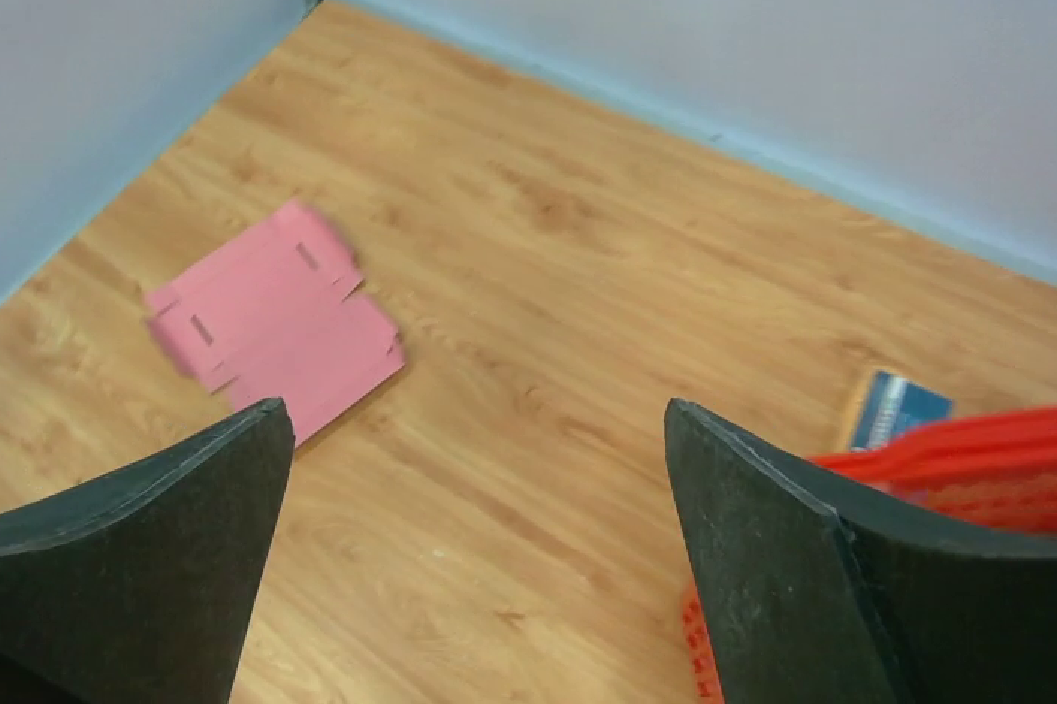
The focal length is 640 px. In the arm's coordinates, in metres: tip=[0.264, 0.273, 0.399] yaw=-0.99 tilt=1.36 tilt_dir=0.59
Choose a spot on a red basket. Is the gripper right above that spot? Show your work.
Red basket: pixel (1015, 471)
Spot straight below the gripper: (511, 600)
Gap right in the image ≈ 0.242 m
Gap up in the image ≈ 0.030 m
Image right, in the arm's axes = (cos(yaw), sin(yaw)) = (cos(-0.99), sin(-0.99)) = (0.549, -0.836)
Image up, in the arm's axes = (-sin(yaw), cos(yaw)) = (0.836, 0.549)
Move = gap right · image right + gap up · image up = 0.242 · (0.549, -0.836) + 0.030 · (0.836, 0.549) = (0.158, -0.186) m
New position = tip + move = (0.264, 0.273) + (0.158, -0.186) = (0.422, 0.087) m
Length of the move = √(0.158² + (-0.186)²) = 0.244 m
Lined up (within 0.02 m)? 0.244 ≥ 0.02, so no
